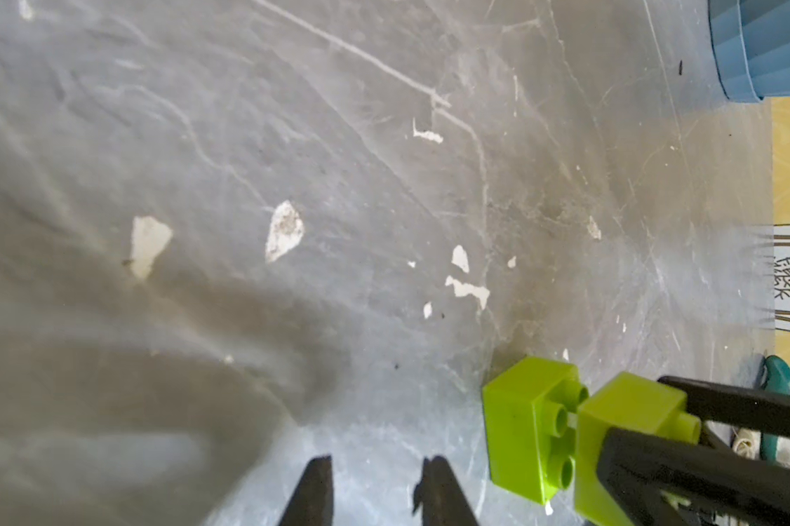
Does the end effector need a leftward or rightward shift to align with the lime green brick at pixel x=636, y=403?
Should be right.
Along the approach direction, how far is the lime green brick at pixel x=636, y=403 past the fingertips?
The lime green brick at pixel x=636, y=403: 0.036 m.
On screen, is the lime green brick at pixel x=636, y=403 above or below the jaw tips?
In the image, the lime green brick at pixel x=636, y=403 is above the jaw tips.
